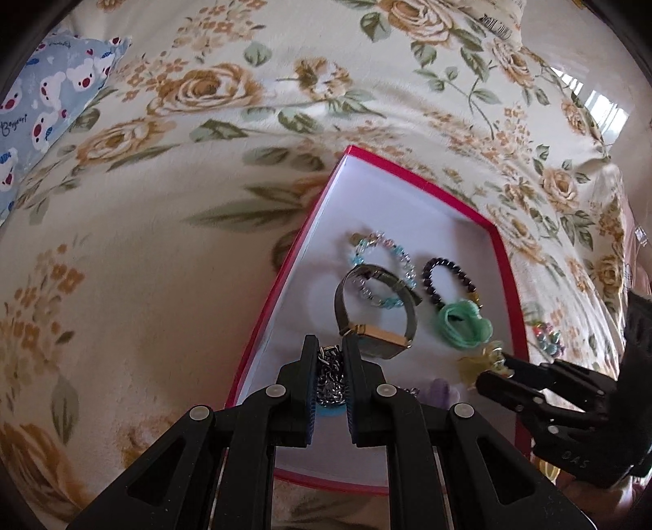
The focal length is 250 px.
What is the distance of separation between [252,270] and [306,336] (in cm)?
6.8

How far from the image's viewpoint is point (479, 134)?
0.399m

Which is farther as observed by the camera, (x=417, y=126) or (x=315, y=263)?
(x=417, y=126)

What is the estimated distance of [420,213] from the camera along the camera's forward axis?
25.8cm

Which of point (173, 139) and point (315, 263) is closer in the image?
point (315, 263)

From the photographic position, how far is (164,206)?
0.568 feet

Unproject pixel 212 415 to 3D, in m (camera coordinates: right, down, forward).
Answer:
(-0.038, 0.044, 0.067)

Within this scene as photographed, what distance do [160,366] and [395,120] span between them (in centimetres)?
46.8

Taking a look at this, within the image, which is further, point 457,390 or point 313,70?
point 313,70

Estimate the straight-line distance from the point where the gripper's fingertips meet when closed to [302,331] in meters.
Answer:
0.024

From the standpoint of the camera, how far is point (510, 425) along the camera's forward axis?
142 mm

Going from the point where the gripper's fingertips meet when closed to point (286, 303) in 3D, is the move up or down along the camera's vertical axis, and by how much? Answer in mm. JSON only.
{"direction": "up", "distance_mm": 20}

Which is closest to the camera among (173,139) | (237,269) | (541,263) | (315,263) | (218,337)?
(218,337)

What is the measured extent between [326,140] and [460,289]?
0.801 ft

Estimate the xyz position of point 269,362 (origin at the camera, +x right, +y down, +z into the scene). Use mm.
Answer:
(-34, 46, 132)

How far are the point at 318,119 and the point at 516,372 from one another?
39.3 cm

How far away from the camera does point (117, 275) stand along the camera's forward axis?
135 mm

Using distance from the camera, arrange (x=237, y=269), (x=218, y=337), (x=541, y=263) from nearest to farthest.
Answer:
1. (x=218, y=337)
2. (x=237, y=269)
3. (x=541, y=263)

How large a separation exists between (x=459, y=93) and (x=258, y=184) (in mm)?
444

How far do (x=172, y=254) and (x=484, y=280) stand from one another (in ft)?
0.946

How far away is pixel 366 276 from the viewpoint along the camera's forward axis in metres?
0.177

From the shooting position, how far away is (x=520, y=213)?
36.4 cm

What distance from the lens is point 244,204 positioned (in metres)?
0.189

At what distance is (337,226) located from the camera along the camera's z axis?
20.6 centimetres

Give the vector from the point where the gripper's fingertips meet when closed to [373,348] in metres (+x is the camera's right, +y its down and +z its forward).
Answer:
(0.026, 0.006, 0.014)

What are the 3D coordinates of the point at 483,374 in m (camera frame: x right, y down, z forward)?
(0.104, 0.064, 0.140)

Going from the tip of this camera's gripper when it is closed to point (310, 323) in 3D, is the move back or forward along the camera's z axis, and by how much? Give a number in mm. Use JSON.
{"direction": "forward", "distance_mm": 21}
